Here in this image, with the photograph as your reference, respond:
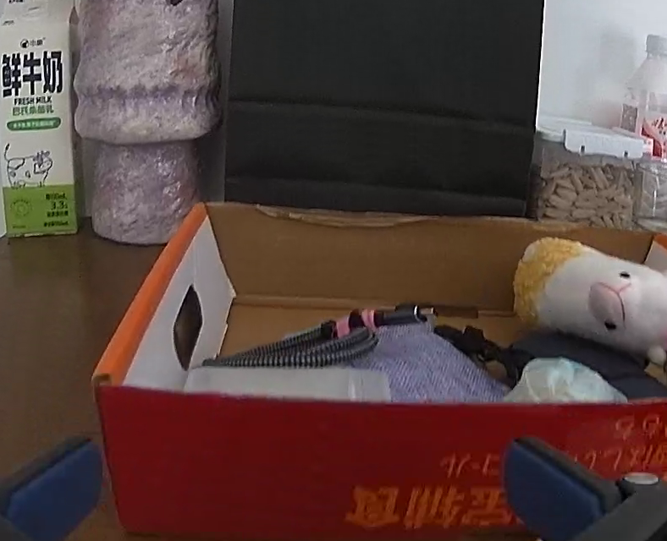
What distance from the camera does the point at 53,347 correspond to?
0.361 m

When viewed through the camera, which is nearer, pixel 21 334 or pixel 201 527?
pixel 201 527

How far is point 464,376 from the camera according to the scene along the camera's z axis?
0.331 m

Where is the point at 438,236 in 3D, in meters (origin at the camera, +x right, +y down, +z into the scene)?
(0.069, -0.023, 0.417)

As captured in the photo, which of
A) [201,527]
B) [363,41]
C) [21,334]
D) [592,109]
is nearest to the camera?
[201,527]

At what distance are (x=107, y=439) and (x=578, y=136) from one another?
0.443m

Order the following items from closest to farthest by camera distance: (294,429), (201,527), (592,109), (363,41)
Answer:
1. (294,429)
2. (201,527)
3. (363,41)
4. (592,109)

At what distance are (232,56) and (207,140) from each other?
93 millimetres

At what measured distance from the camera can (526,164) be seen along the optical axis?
506 mm

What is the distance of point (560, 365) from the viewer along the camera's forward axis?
24.2 centimetres

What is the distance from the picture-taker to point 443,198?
0.522 metres

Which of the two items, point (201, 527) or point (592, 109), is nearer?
point (201, 527)

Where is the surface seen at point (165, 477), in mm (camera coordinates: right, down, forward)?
(-59, 72, 208)

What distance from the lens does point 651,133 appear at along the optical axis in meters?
0.551

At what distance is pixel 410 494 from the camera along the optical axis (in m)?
0.214

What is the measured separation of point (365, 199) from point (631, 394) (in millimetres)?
298

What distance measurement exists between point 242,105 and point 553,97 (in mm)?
319

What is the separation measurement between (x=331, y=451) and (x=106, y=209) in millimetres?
411

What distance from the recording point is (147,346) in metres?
0.246

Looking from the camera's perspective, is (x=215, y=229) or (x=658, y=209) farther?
(x=658, y=209)

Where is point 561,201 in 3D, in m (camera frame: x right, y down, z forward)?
(0.199, -0.061, 0.525)

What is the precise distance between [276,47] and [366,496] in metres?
0.385

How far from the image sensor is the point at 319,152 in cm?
51.7
